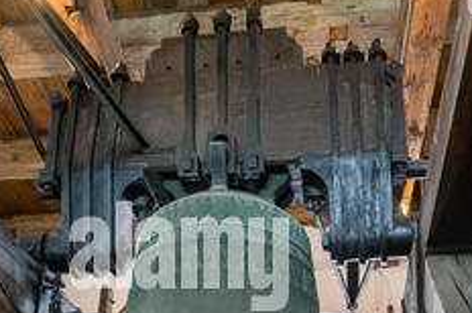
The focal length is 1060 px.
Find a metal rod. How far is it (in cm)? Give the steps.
Pixel: (255, 98)
Edges: (255, 9), (255, 177)
Apparent span = 177 - 9 = 168 px
Actual span ~ 69.7 cm
Distance = focal length * actual span / apparent span = 1060 * 69.7 / 168 = 439.8 cm
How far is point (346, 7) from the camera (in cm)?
666.9
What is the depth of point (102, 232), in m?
4.573
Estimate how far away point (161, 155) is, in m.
4.547
